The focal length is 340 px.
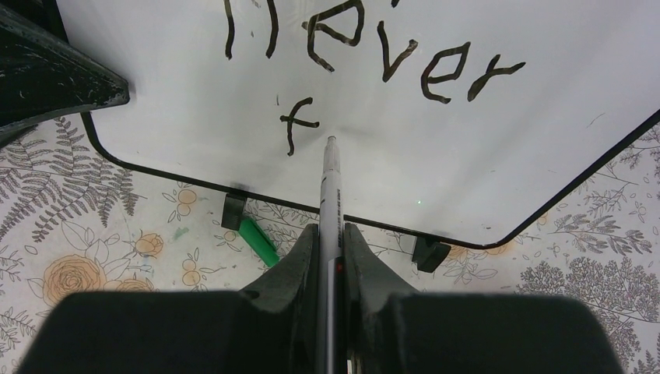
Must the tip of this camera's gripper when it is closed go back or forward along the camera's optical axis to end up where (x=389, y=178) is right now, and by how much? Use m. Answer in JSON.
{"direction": "forward", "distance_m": 0.066}

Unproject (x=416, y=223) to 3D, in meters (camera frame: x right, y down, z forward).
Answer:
(0.061, 0.024, 0.248)

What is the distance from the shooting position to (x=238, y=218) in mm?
234

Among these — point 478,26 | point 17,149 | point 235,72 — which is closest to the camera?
point 478,26

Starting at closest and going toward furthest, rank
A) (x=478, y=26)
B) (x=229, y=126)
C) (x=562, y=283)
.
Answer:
(x=478, y=26) → (x=229, y=126) → (x=562, y=283)

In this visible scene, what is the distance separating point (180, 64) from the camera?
0.554ft

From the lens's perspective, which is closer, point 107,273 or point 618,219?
point 107,273

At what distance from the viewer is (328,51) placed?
6.20 inches

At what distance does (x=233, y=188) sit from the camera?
0.24m

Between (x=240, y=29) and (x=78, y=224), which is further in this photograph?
(x=78, y=224)

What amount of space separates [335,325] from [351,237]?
0.119 feet

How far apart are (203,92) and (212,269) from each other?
136 mm

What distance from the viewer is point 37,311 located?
23.4 cm

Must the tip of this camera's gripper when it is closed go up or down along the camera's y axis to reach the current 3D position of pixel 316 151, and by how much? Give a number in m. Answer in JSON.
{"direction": "up", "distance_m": 0.042}

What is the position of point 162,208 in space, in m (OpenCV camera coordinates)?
(-0.126, 0.013, 0.247)

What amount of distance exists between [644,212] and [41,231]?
0.51 meters

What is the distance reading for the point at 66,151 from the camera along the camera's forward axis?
23.6cm

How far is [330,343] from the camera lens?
0.295ft

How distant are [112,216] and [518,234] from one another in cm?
31.4

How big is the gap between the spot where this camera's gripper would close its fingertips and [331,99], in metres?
0.07

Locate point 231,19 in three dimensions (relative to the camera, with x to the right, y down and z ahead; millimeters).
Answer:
(-46, -77, 151)

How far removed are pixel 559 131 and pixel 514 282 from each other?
0.16 meters

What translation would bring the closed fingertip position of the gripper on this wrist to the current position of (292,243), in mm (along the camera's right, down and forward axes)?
(-31, 23, 114)

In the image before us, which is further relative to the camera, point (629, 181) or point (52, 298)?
point (629, 181)

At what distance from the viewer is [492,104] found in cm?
17.0

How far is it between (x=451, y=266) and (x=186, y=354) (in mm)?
282

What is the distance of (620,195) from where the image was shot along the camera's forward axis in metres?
0.31
